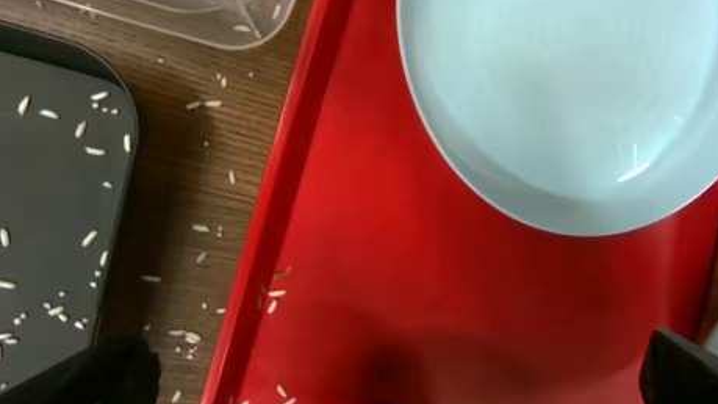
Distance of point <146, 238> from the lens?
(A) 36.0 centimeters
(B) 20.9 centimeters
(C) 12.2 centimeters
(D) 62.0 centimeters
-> (B) 20.9 centimeters
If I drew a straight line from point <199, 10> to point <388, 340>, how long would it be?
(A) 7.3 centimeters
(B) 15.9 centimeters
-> (B) 15.9 centimeters
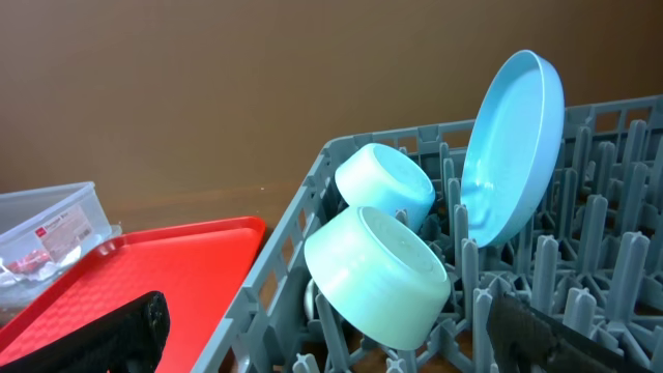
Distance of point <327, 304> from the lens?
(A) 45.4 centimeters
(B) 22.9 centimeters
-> (B) 22.9 centimeters
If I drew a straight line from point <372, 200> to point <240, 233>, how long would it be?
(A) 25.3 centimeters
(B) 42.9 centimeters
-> (A) 25.3 centimeters
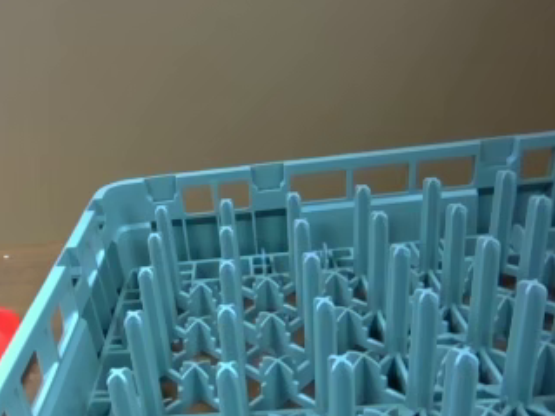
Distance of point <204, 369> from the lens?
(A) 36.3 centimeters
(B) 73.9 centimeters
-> (A) 36.3 centimeters
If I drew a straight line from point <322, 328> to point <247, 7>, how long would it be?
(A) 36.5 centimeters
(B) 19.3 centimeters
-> (A) 36.5 centimeters
